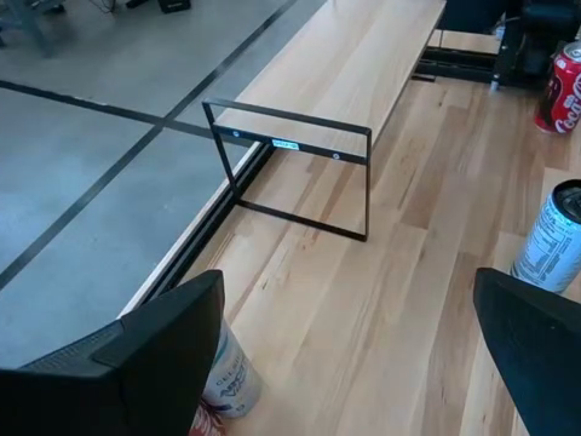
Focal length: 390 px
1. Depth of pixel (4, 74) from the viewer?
111.2 inches
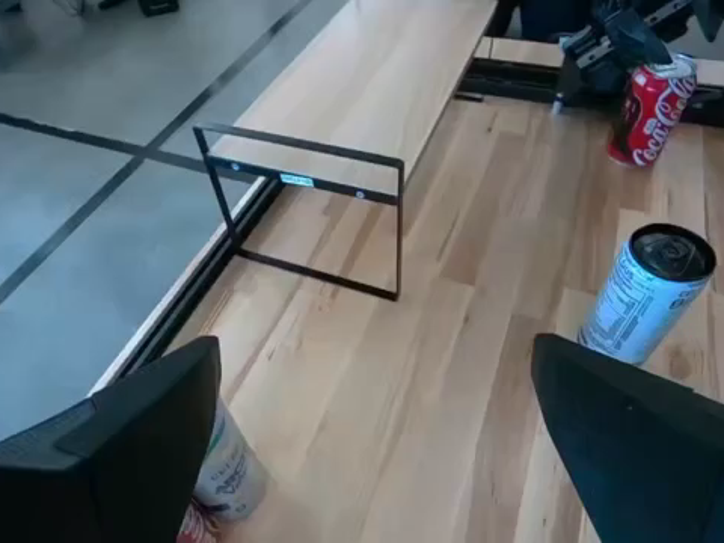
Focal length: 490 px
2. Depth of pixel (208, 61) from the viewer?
104.6 inches
